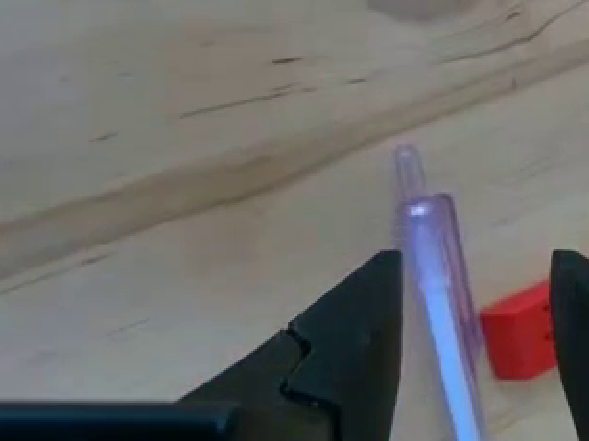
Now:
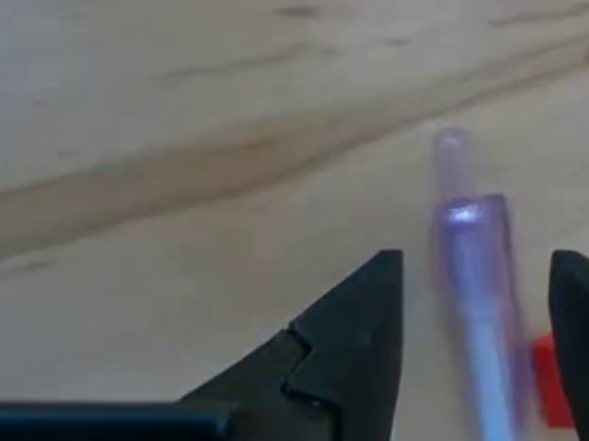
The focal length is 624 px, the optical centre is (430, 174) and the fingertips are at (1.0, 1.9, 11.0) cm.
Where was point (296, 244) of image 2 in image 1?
[287, 239]
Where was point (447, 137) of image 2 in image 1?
[403, 151]
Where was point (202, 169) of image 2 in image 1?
[211, 184]
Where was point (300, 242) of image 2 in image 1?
[290, 237]
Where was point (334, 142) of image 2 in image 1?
[314, 158]
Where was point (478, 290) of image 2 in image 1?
[434, 272]
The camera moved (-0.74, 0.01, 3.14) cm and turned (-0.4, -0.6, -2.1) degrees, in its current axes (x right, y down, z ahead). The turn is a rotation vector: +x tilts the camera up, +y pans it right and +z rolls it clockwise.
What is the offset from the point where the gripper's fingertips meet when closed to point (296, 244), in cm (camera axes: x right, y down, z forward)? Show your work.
Match in image 1: (287, 239)
Lens distortion: small
With the camera's turn undone = (287, 239) rotated by (0.4, 0.6, 2.1) degrees = (292, 229)
Disparity in y = 229 − 244 = -15 px
Pixels from centre = 229 − 174 = 55 px
Depth = (focal length × move down − pixels from centre × move ahead) / disparity = (624 × 0.01 − 55 × 3.14) / (-15) = (6.24 − 172.7) / (-15) = -166.46 / (-15) = 11.1 cm
Right of the camera = (x − centre x) × depth / focal length = (296 − 430) × 11.1 / 624 = -2.4 cm
Down from the camera = (y − centre y) × depth / focal length = (244 − 174) × 11.1 / 624 = 1.2 cm
Offset = (right, down, depth) − fingertips = (-2.4, 1.2, 11.1) − (1.0, 1.9, 11.0) = (-3.4, -0.7, 0.1) cm
Between the fingers? maybe
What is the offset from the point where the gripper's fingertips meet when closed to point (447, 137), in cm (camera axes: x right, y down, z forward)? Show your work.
Match in image 1: (403, 151)
Lens distortion: small
With the camera's turn undone = (403, 151) rotated by (0.4, 0.6, 2.1) degrees = (410, 146)
Disparity in x = 410 − 447 = -37 px
Pixels from centre = 410 − 430 = -20 px
Depth = (focal length × move right − pixels from centre × move ahead) / disparity = (624 × (-0.74) − (-20) × 3.14) / (-37) = (-461.76 − (-62.8)) / (-37) = -398.96 / (-37) = 10.8 cm
Right of the camera = (x − centre x) × depth / focal length = (447 − 430) × 10.8 / 624 = 0.3 cm
Down from the camera = (y − centre y) × depth / focal length = (137 − 174) × 10.8 / 624 = -0.6 cm
Offset = (right, down, depth) − fingertips = (0.3, -0.6, 10.8) − (1.0, 1.9, 11.0) = (-0.7, -2.5, -0.2) cm
Between the fingers? no
